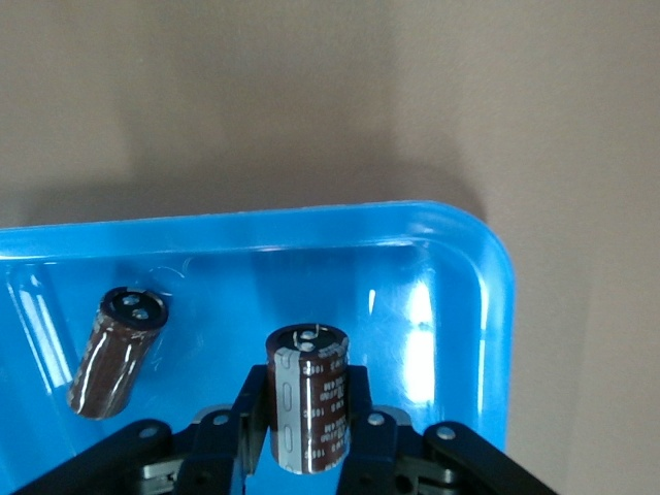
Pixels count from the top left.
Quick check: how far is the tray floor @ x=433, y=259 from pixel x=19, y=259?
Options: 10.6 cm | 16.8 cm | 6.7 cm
16.8 cm
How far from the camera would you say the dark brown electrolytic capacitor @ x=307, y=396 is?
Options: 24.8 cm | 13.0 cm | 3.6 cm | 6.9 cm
13.0 cm
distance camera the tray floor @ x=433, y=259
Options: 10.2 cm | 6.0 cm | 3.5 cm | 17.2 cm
17.2 cm
